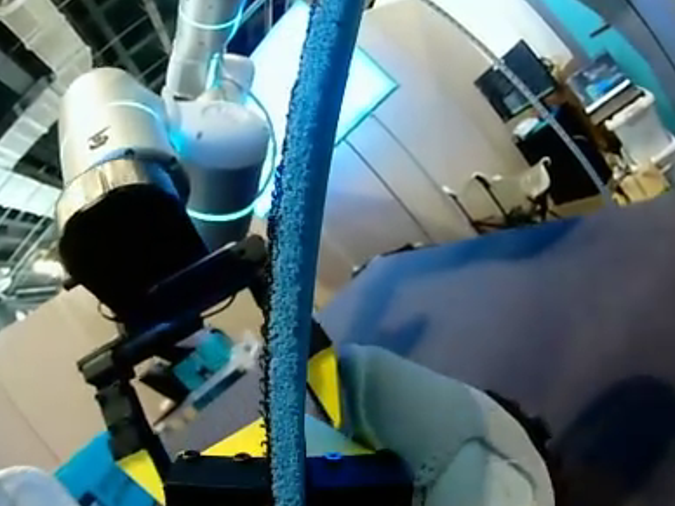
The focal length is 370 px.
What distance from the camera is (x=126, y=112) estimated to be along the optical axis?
0.234 m

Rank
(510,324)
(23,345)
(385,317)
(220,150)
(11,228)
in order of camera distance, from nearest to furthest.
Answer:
(510,324), (220,150), (385,317), (23,345), (11,228)

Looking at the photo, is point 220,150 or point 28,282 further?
point 28,282

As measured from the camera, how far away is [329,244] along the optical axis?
2.197 m

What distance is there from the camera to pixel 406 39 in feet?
7.175

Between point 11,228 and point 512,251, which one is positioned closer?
point 512,251

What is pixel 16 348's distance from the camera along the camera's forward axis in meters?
1.674

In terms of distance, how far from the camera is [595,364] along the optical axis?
167 mm

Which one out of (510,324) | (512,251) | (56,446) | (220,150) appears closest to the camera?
(510,324)

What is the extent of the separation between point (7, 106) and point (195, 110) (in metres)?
5.969

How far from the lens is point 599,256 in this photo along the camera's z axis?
243 mm

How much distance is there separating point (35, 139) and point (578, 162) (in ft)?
20.928

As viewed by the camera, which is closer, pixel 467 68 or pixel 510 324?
pixel 510 324

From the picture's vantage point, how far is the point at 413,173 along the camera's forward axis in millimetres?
2204

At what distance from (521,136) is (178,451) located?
8.028 ft

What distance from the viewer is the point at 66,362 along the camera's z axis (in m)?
1.904

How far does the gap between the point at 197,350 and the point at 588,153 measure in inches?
103.00

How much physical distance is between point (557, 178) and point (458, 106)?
81.8 centimetres

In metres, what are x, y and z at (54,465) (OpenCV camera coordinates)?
(-1.735, 1.329, 1.504)

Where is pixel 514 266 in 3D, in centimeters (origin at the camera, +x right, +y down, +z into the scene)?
(18.5, 1.2, 35.3)

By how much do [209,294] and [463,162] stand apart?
91.18 inches

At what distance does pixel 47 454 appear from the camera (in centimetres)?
150.8

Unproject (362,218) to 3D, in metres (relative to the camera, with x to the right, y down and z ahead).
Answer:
(0.153, -0.208, 2.199)
